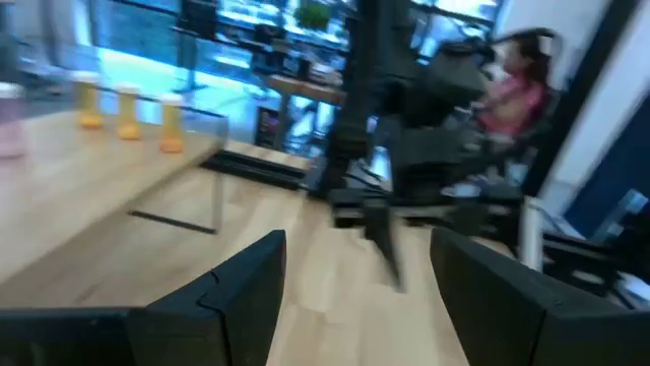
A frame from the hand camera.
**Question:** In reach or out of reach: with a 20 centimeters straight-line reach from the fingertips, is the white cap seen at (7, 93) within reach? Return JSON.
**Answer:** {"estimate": false}

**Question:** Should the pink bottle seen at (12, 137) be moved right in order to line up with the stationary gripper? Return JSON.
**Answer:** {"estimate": true}

